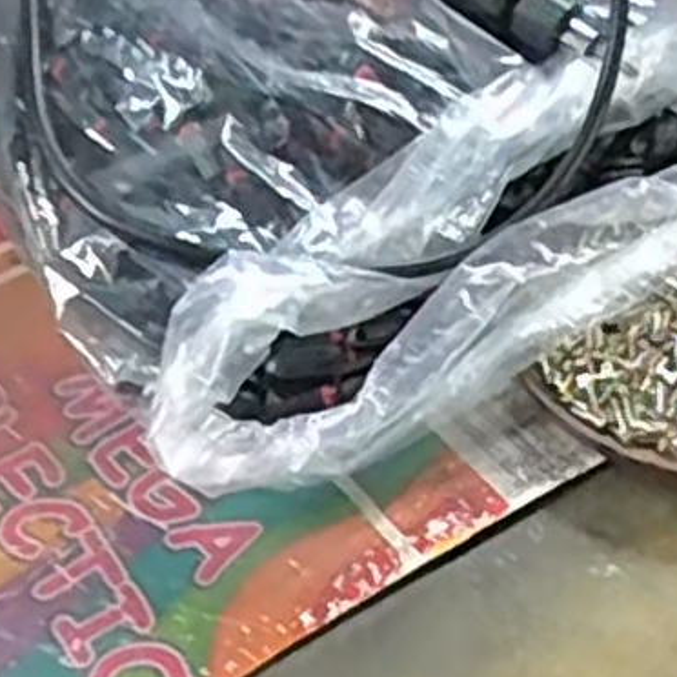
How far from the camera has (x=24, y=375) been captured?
14.78 inches

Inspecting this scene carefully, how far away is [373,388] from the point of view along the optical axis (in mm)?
323

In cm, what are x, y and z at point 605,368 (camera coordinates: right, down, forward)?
(7.2, 0.8, 33.0)

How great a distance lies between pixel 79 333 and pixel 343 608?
0.362 ft

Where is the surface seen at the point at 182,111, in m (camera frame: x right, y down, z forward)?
(-0.048, -0.069, 0.382)

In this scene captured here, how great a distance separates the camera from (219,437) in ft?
1.031

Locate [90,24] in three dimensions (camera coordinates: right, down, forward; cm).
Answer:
(-7.8, -9.9, 39.4)

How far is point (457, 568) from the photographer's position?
308 millimetres

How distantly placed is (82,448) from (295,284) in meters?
0.078

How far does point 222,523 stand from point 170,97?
0.138m

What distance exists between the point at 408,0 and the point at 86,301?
0.478 ft

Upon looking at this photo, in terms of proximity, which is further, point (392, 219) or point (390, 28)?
point (390, 28)

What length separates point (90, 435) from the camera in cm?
35.5

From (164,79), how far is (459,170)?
0.315 feet

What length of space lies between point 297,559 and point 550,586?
64mm

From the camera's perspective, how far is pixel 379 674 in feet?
0.949

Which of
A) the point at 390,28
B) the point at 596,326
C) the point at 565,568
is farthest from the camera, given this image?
the point at 390,28

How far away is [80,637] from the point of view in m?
0.305

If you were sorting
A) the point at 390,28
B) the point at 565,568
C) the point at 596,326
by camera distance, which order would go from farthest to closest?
the point at 390,28
the point at 596,326
the point at 565,568

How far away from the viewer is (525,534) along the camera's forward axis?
31.4 cm

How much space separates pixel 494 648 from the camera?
29.2 centimetres
